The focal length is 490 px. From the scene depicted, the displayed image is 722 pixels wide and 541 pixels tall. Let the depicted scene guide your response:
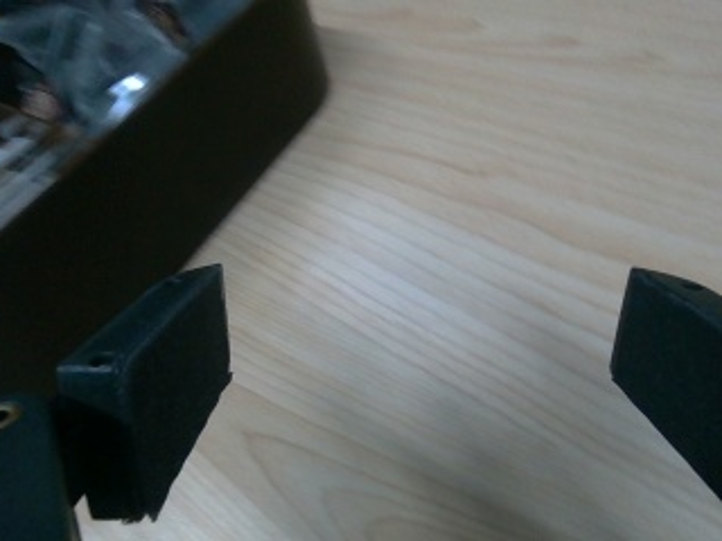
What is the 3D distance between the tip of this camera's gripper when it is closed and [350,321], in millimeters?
59

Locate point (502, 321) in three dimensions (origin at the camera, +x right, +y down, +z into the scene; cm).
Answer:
(4.6, 1.6, 15.8)

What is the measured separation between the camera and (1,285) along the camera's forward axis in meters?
0.135

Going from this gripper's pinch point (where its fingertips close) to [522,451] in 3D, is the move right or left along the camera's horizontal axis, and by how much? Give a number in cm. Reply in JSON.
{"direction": "right", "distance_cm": 3.4}

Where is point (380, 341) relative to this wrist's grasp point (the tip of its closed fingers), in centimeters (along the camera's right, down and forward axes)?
(-0.5, 1.7, 4.9)

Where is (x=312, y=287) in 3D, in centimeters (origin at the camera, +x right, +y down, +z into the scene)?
(-1.7, 0.6, 17.8)

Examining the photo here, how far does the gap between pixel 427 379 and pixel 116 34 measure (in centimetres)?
17.8

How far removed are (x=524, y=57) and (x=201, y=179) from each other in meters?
0.159

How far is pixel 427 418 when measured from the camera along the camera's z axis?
0.476 feet

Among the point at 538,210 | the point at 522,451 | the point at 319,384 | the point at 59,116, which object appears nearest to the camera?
the point at 522,451

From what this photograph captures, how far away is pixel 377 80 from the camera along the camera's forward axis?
239 mm

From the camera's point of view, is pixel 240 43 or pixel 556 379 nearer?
pixel 556 379

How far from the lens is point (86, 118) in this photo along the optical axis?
19.7 cm

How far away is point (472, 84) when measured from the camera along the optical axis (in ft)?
0.738

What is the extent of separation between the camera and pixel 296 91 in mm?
213

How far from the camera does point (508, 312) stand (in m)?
0.159

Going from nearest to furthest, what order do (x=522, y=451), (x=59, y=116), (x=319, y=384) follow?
(x=522, y=451), (x=319, y=384), (x=59, y=116)

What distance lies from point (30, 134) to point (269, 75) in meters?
0.095

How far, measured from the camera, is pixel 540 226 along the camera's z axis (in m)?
0.175

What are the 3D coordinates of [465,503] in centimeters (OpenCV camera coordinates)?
(2.8, 6.3, 13.1)

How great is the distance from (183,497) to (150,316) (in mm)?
96

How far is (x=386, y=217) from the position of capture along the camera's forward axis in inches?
7.48

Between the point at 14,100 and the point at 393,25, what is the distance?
0.606 ft

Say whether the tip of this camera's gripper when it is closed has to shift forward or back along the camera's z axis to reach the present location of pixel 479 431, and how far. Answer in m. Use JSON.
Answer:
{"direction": "forward", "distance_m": 0.028}

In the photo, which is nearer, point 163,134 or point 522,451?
point 522,451

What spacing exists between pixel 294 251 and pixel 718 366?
144 mm
